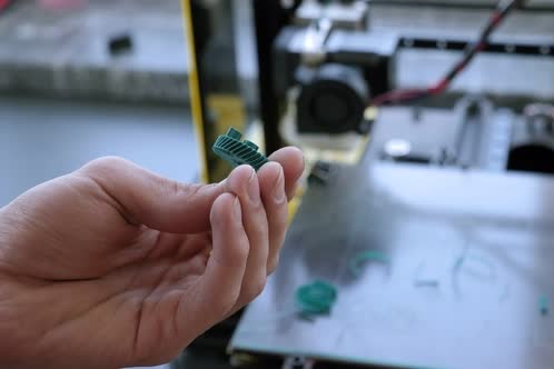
The small green plastic model near [238, 150] is how far from the camera, in millimeters? Number only.
533
